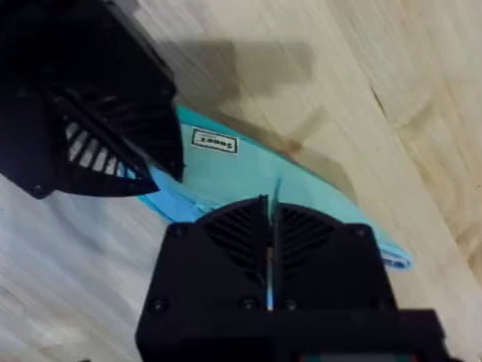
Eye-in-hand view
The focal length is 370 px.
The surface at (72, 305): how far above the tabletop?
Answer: It's 0.0cm up.
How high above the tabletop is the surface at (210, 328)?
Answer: It's 22.1cm up.
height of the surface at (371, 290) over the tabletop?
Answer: Its height is 21.3cm.
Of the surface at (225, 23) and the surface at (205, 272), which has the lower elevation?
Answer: It's the surface at (225, 23).
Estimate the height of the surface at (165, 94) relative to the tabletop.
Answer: Its height is 11.5cm.
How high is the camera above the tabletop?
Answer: The camera is at 29.5cm.
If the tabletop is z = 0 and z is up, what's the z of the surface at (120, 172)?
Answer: Its height is 8.6cm.
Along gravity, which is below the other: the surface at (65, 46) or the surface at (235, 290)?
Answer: It's the surface at (65, 46).
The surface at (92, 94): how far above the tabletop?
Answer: It's 11.3cm up.
